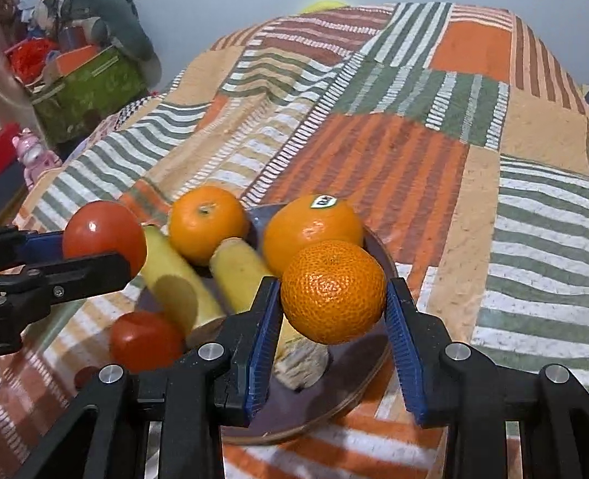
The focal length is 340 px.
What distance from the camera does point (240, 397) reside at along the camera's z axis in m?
0.070

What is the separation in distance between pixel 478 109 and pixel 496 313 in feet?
0.829

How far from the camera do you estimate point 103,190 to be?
36.8 centimetres

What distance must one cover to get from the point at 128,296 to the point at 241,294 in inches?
5.31

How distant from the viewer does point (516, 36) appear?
390 millimetres

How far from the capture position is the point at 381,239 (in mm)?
242

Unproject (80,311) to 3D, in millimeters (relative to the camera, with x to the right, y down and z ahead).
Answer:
(-201, 71, 267)

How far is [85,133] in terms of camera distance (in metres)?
1.242

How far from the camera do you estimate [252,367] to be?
7.8cm

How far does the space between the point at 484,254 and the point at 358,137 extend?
17.6 centimetres

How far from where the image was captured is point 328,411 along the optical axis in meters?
0.157

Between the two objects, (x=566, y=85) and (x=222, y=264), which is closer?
(x=222, y=264)

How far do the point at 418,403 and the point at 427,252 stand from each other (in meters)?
0.172

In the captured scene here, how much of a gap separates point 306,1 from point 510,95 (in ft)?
3.460

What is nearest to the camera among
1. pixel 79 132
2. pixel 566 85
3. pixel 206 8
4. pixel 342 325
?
pixel 342 325

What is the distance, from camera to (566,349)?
0.498 feet

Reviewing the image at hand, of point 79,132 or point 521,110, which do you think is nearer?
point 521,110

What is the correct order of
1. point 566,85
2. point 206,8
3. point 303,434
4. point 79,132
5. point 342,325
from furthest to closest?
point 79,132, point 206,8, point 566,85, point 303,434, point 342,325

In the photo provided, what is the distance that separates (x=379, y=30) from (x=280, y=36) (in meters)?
0.162

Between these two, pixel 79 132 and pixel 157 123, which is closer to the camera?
pixel 157 123

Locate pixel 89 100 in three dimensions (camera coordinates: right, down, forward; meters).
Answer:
(-0.909, -0.566, 1.180)

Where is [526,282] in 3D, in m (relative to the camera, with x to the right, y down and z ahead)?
(0.152, 0.033, 0.186)

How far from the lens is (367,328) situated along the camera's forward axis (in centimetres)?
10.8
